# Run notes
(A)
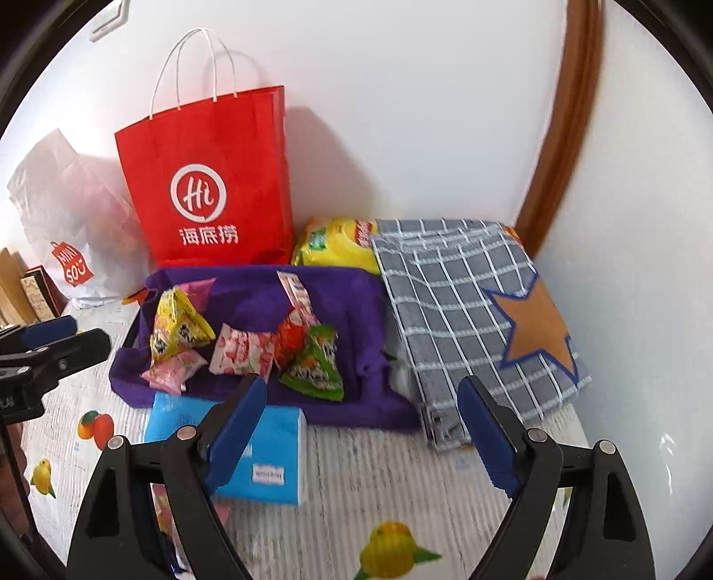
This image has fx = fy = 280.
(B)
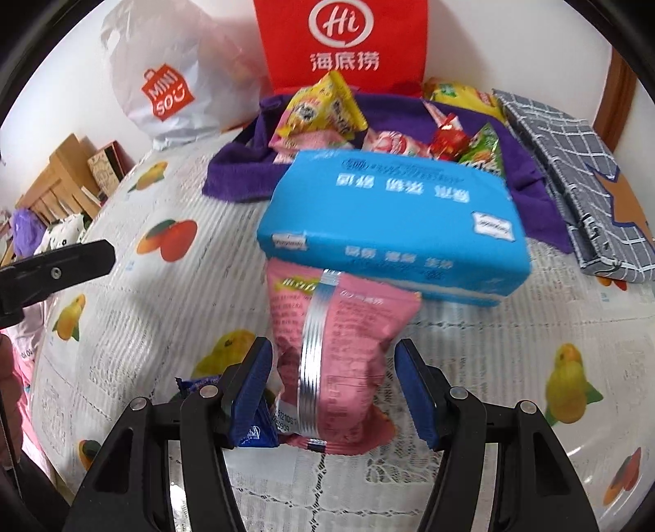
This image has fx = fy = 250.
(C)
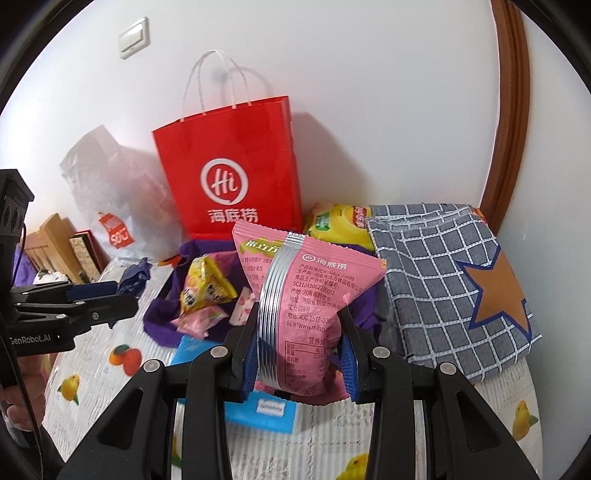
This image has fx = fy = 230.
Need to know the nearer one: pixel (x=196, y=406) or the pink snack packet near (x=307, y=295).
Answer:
Pixel (x=196, y=406)
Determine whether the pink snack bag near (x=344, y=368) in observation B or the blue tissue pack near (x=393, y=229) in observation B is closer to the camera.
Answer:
The pink snack bag
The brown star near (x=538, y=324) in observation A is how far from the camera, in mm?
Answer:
335 millimetres
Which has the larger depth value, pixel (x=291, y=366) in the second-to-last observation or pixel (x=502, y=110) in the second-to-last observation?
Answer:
Pixel (x=502, y=110) in the second-to-last observation
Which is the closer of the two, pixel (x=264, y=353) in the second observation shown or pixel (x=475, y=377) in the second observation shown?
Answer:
Pixel (x=264, y=353) in the second observation shown
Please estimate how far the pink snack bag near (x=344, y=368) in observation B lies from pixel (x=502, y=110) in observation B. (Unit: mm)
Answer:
426 millimetres
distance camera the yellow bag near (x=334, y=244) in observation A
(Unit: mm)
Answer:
404 millimetres
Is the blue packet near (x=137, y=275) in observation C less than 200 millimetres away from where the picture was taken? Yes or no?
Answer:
Yes
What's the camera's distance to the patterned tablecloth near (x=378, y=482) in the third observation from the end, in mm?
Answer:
228 millimetres
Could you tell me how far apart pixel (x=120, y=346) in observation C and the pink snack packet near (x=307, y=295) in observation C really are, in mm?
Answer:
394 millimetres
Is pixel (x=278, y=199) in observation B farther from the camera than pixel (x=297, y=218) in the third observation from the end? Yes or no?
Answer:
No
